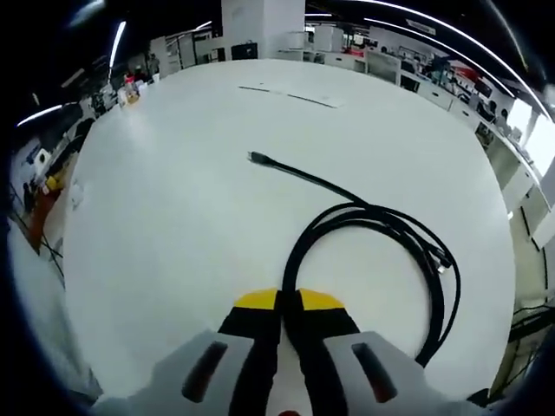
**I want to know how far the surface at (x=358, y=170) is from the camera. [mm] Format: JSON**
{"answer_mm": 205}

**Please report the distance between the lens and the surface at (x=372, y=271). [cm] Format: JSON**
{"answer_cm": 13.4}

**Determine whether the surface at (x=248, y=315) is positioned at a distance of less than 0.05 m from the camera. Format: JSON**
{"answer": false}

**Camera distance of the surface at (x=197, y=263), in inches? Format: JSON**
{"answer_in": 5.4}

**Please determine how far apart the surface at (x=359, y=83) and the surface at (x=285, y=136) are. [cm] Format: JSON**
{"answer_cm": 49.4}

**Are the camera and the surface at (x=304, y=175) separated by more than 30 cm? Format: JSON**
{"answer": false}

